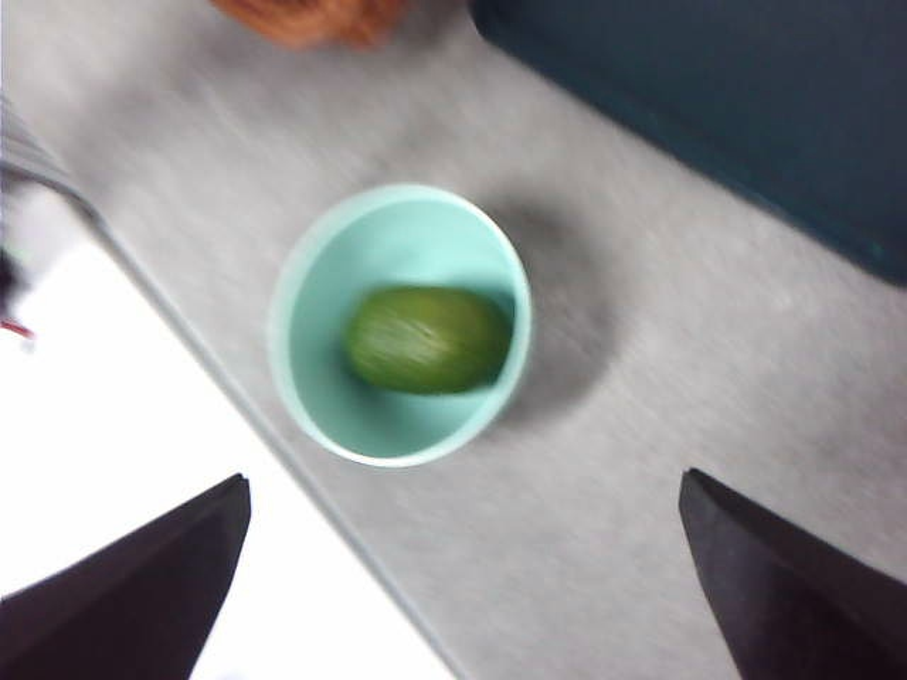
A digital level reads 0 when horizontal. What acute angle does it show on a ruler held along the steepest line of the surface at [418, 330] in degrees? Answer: 1
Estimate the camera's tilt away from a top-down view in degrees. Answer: 26
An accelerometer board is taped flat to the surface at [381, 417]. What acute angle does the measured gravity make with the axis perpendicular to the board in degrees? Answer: 64
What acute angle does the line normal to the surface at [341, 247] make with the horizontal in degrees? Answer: 13
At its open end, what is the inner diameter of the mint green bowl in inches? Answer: 4.3
